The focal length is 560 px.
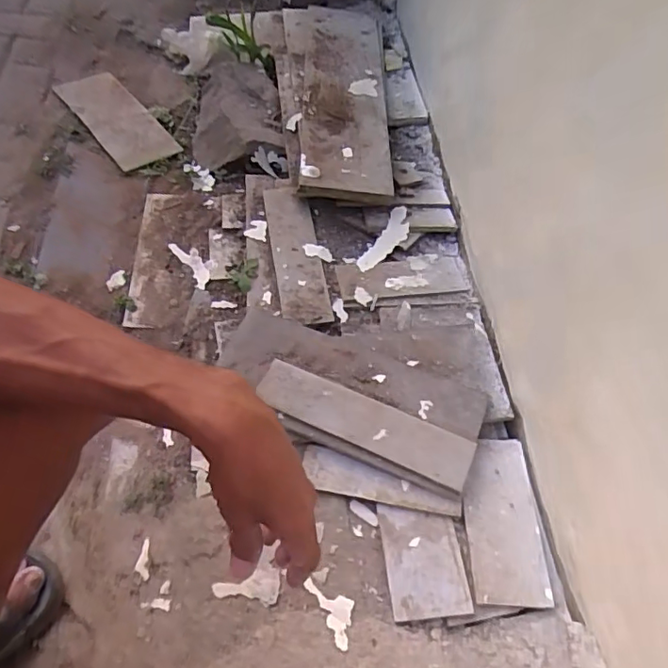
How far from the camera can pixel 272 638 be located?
0.599 meters

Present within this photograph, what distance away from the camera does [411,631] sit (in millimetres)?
614

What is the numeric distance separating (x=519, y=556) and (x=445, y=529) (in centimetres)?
8.7

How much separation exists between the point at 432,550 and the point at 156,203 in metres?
0.741

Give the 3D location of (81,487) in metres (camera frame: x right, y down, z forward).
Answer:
(-0.314, 0.191, 0.687)

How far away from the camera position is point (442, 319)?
848 millimetres

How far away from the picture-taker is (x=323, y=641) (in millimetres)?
601

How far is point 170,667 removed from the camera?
1.937ft

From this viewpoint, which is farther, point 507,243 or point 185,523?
point 507,243

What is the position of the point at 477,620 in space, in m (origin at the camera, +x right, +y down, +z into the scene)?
(0.156, 0.312, 0.625)

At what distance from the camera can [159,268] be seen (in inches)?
36.02

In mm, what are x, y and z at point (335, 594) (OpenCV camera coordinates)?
(1, 293, 635)

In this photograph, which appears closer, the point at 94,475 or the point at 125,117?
the point at 94,475

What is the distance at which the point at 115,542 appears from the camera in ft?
2.159

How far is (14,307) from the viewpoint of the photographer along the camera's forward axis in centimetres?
32.6

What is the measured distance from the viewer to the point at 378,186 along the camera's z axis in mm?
925

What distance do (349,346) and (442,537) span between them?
0.917 feet

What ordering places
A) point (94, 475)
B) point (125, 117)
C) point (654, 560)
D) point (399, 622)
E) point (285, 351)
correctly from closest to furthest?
1. point (654, 560)
2. point (399, 622)
3. point (94, 475)
4. point (285, 351)
5. point (125, 117)

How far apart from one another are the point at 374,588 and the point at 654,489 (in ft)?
1.016

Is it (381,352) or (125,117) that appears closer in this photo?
(381,352)

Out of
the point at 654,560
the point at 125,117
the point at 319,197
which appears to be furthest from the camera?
the point at 125,117

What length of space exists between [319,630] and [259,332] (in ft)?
1.282

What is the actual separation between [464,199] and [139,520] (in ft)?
2.281
